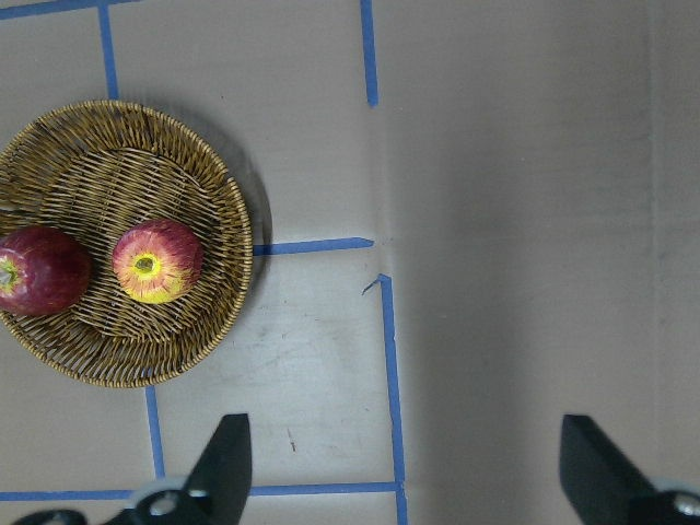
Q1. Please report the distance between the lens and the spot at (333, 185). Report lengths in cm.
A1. Approximately 45.7 cm

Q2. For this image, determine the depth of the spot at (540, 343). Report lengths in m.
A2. Approximately 0.459 m

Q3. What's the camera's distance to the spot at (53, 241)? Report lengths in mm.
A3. Approximately 425 mm

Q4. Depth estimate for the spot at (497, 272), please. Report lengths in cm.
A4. Approximately 45.5 cm

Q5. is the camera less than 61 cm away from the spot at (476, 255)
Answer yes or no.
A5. Yes

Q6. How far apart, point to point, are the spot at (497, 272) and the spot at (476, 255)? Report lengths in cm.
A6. Approximately 2.4 cm

